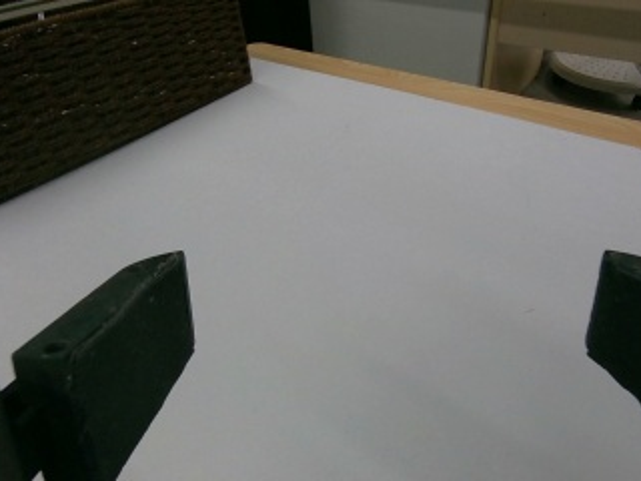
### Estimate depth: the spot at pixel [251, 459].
The depth is 8 inches.

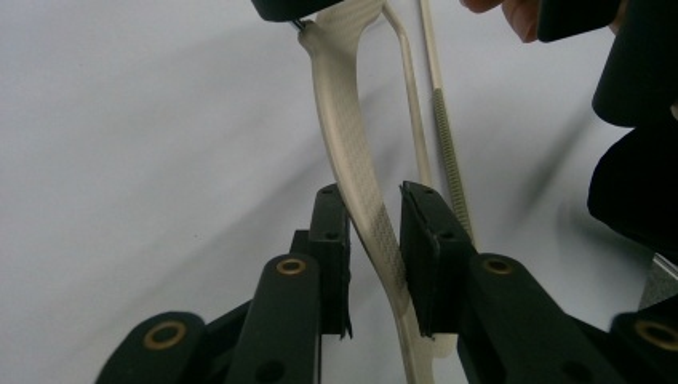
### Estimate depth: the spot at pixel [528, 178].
The depth is 8 inches.

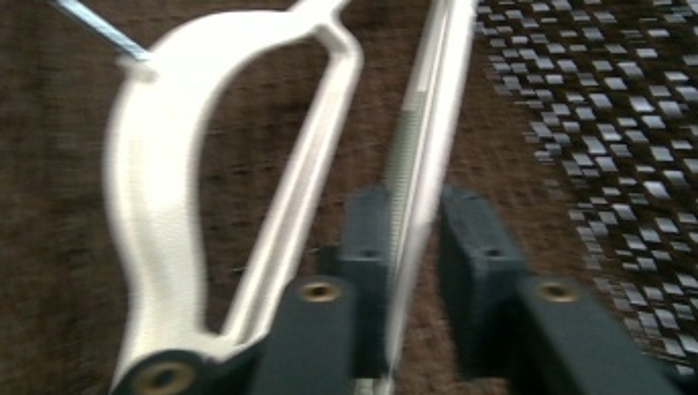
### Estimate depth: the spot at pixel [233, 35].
The depth is 7 inches.

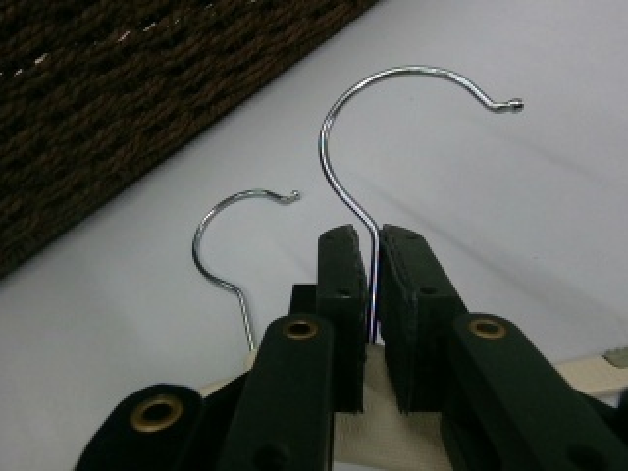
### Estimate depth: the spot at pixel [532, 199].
The depth is 6 inches.

